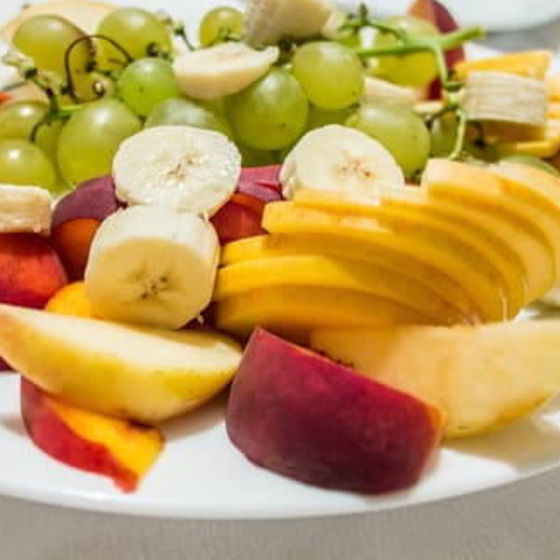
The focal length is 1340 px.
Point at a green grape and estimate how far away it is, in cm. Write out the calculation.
Location: (93, 138)
Edges: (62, 176), (124, 104)
Size in pixels = sqrt((124 - 62)^2 + (176 - 104)^2) = 95 px
Real size: about 2.8 cm
Depth = focal length * real size / size in pixels = 1340 * 2.8 / 95 = 39.5 cm
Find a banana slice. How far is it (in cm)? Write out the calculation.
Location: (152, 266)
Edges: (87, 286), (219, 247)
Size in pixels = sqrt((219 - 87)^2 + (286 - 247)^2) = 138 px
Real size: about 3.2 cm
Depth = focal length * real size / size in pixels = 1340 * 3.2 / 138 = 31.1 cm
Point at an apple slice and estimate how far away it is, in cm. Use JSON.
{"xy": [466, 364], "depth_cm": 30.4}
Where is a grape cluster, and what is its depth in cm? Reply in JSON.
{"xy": [150, 93], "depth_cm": 39.8}
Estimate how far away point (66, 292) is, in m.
0.326
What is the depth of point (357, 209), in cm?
31.6
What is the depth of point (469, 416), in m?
0.301
